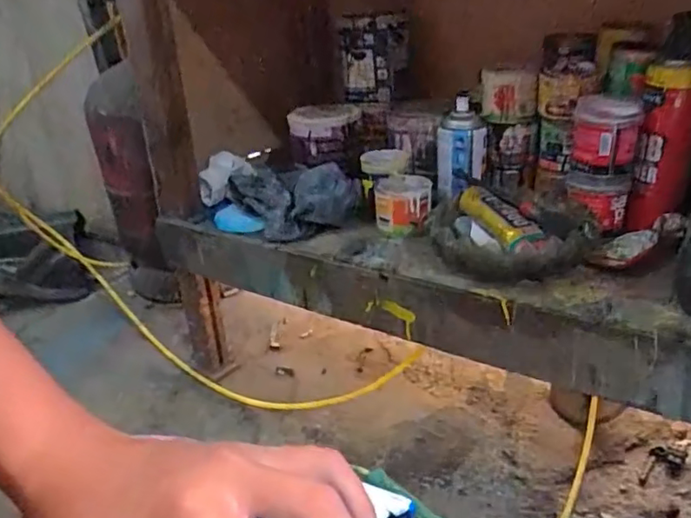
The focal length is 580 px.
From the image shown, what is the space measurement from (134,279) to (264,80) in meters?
0.53

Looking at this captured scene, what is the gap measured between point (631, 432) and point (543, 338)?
0.34 m

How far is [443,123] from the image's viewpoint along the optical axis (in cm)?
74.0

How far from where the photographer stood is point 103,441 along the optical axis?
0.951 feet

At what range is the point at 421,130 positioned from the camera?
0.78m

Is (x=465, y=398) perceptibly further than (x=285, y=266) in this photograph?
Yes

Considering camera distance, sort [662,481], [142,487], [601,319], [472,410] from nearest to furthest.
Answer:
[142,487], [601,319], [662,481], [472,410]

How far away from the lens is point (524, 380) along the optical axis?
2.940 ft

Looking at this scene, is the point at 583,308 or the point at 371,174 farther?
the point at 371,174

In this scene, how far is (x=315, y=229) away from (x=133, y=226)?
58.5 centimetres

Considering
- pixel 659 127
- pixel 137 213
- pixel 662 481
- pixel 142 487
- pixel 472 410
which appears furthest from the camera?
pixel 137 213

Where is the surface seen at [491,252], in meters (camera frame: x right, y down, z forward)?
(0.148, -0.007, 0.580)

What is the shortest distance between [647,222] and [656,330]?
0.19m

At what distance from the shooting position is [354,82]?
893mm

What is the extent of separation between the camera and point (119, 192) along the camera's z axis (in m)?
1.20

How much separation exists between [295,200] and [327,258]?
0.371 feet

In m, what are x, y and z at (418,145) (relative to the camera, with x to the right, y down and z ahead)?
(0.100, -0.155, 0.786)

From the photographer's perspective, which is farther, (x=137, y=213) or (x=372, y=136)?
(x=137, y=213)

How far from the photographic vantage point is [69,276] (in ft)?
4.17

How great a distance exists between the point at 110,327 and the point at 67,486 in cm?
102.5

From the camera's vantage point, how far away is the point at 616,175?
646mm

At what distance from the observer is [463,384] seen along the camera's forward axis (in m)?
0.91

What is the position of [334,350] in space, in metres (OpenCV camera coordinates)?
(-0.020, 0.164, 1.034)
